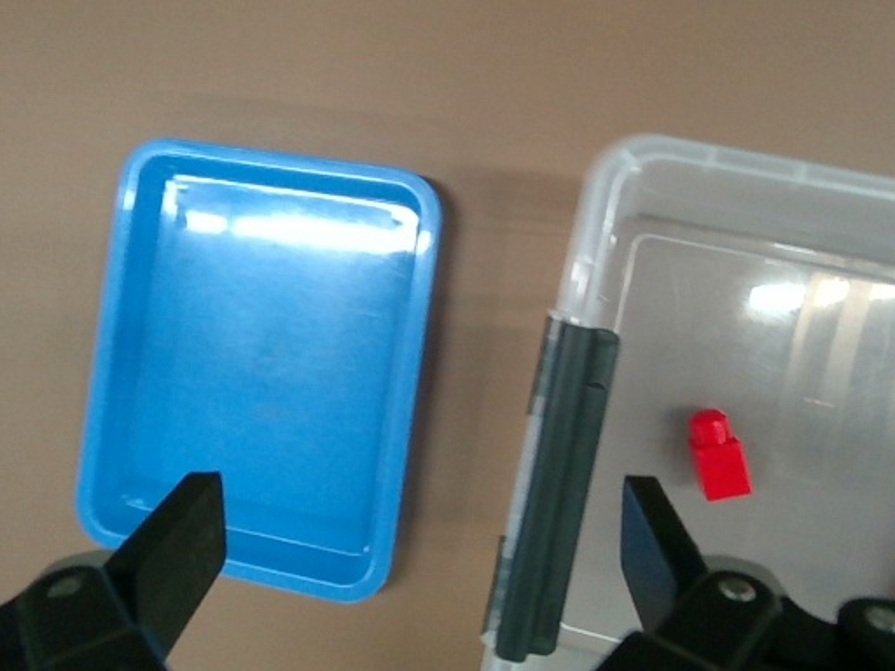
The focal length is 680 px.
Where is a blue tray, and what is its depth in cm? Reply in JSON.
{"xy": [268, 294], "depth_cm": 55.3}
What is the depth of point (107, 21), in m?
0.575
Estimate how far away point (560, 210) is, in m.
0.522
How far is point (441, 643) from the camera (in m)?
0.532
